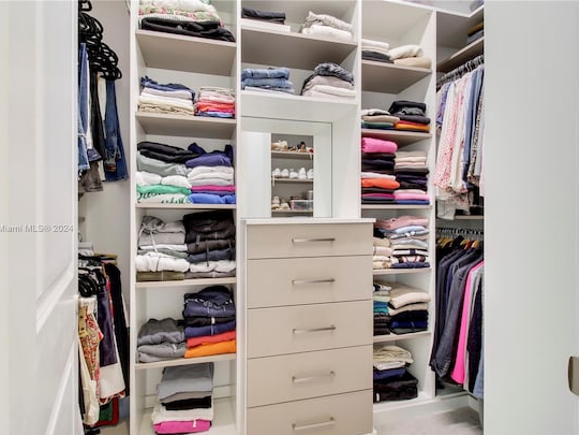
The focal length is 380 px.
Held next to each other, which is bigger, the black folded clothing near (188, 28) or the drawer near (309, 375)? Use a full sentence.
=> If the black folded clothing near (188, 28) and the drawer near (309, 375) were placed side by side, the bigger would be the drawer.
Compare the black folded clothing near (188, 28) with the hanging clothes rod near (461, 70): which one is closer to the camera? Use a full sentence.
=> Comparing the black folded clothing near (188, 28) and the hanging clothes rod near (461, 70), the smaller distance from the camera belongs to the black folded clothing.
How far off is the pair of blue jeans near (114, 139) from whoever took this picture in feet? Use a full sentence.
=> The pair of blue jeans near (114, 139) lies at roughly 6.3 feet from the camera.
